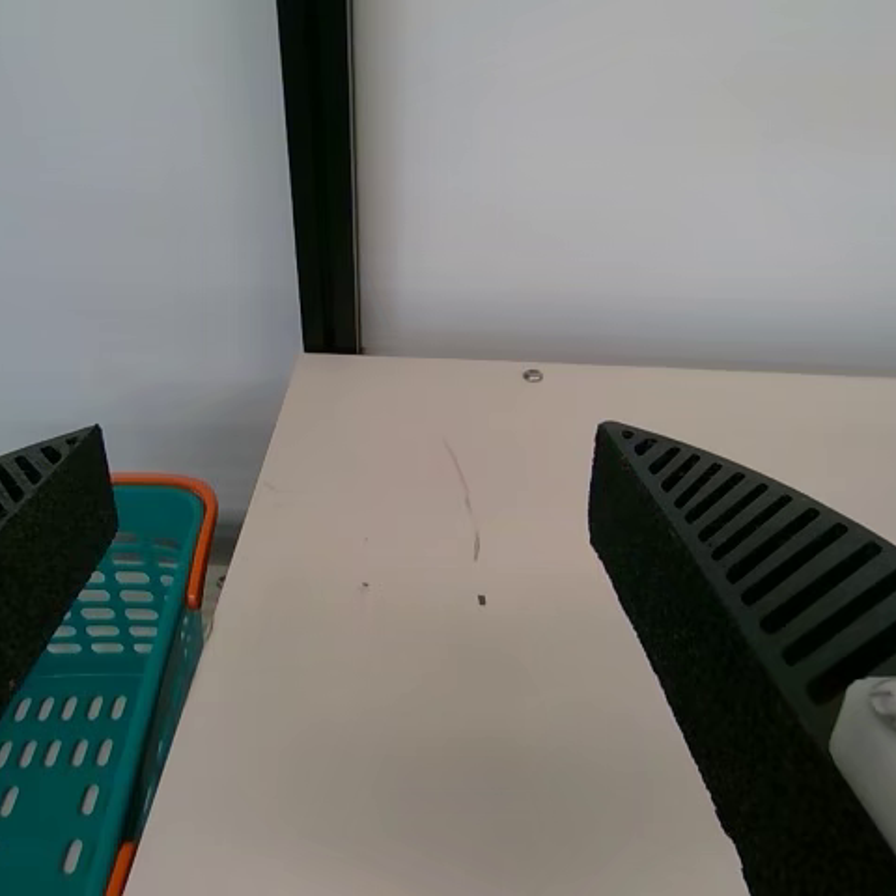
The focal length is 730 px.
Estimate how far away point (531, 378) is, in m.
0.51
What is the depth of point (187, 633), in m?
0.38
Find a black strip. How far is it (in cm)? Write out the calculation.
Position in the image: (320, 234)
Opposite edges: (289, 178), (352, 176)
Span in the image = √((352 − 289)² + (178 − 176)²) = 63 px
Real span ≈ 4.1 cm
Depth = focal length × real span / span in the image = 730 × 4.1 / 63 = 47.5 cm
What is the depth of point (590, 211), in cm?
51.0
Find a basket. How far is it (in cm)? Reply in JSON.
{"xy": [47, 803], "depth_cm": 49.1}
